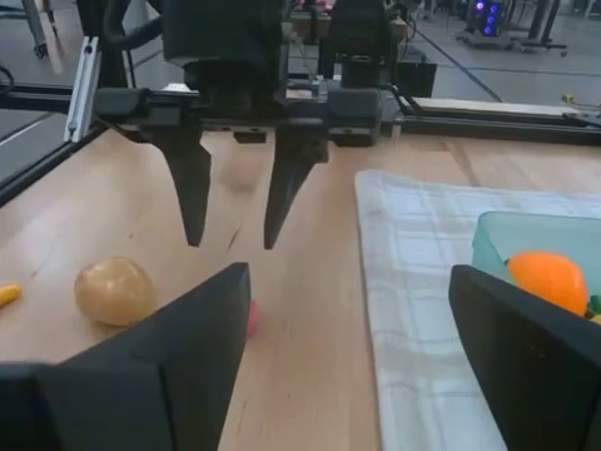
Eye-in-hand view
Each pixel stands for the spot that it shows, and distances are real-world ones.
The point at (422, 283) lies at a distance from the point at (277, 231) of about 12.2 cm.
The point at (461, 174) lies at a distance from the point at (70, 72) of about 370.2 cm.
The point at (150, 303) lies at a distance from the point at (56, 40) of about 433.7 cm.
